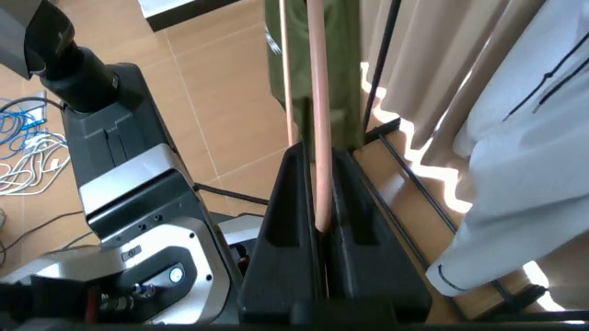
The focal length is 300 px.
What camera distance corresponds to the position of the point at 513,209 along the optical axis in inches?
17.86

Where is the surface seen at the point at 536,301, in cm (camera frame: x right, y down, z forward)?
(72.7, 40.5, 87.9)

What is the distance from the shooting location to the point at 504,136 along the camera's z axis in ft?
1.546

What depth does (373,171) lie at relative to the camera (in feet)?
3.885

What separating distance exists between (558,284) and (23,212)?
1999 mm

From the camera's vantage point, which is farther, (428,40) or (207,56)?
(207,56)

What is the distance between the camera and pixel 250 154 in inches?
50.83

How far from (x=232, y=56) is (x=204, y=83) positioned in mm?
209

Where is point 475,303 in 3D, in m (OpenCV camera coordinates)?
(0.566, 0.429, 0.912)

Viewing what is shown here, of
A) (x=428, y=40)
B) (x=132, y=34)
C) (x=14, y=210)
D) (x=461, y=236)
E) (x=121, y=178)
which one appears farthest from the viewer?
(x=132, y=34)

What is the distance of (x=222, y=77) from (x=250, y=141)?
43.0 centimetres

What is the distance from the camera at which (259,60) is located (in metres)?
1.525

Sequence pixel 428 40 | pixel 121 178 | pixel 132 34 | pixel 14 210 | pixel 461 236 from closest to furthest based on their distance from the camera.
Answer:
1. pixel 121 178
2. pixel 461 236
3. pixel 428 40
4. pixel 14 210
5. pixel 132 34

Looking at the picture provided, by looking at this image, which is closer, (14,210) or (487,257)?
(487,257)

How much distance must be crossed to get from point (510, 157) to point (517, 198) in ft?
0.203

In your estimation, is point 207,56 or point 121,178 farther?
point 207,56

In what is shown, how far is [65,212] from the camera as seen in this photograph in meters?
1.248

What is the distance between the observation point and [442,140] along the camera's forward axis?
1028mm

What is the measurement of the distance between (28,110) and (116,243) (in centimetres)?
165.8

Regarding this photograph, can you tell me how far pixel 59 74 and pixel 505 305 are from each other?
3.971 feet

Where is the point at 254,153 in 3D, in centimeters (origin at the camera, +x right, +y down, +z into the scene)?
(-16.5, -5.4, 129.3)

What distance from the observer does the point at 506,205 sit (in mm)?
464

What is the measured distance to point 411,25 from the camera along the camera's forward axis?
2.937ft
